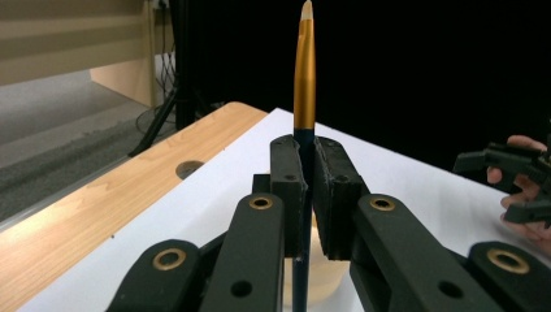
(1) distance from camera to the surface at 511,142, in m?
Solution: Estimated at 0.375 metres.
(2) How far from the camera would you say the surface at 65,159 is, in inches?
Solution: Depth: 52.8 inches.
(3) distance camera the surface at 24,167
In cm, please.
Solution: Its depth is about 125.5 centimetres.
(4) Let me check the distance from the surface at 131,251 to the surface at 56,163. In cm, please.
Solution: The distance is about 136.7 centimetres.
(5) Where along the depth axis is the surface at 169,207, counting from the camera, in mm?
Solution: 324 millimetres.
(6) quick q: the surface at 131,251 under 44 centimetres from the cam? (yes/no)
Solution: yes
